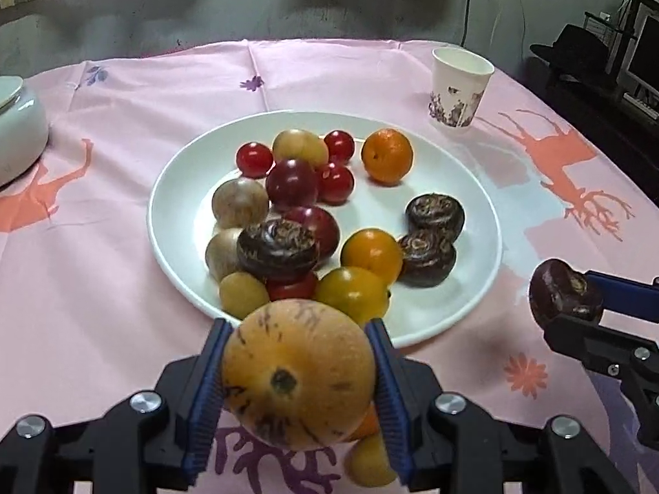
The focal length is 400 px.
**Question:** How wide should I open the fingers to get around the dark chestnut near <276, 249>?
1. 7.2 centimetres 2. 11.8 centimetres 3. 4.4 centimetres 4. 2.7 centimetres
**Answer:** 3

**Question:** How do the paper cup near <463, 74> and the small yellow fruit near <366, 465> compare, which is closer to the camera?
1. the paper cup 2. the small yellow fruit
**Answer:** 2

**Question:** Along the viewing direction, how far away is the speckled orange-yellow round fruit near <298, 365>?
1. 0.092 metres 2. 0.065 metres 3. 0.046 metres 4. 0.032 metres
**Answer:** 1

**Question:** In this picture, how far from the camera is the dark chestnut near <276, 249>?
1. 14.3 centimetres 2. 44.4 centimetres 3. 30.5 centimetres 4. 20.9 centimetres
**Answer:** 4

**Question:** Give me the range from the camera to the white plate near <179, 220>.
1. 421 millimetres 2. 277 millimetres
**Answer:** 2

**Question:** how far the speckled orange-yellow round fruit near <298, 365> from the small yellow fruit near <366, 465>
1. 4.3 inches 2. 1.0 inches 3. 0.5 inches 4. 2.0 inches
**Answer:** 1

